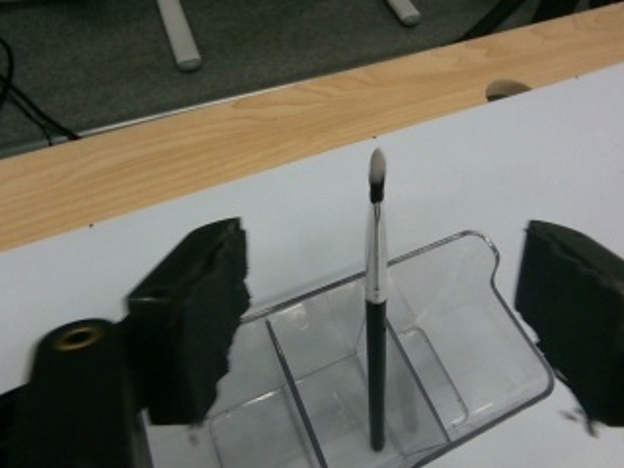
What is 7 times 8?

7 times 8 is 56.

quick check: the spot at pixel (543, 151) or the spot at pixel (180, 92) closer to cam? Use a full sentence.

The spot at pixel (543, 151) and the spot at pixel (180, 92) differ in depth, and the closer of them is the spot at pixel (543, 151).

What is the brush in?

A clear plastic organizer

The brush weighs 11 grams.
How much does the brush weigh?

11 grams

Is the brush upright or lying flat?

The brush is upright.

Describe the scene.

A brush with a black handle and silver ferrule stands in a clear, divided plastic organizer on a white surface. Dark gripper fingers are visible on both sides. Behind them are a light wooden edge and a dark grey floor.

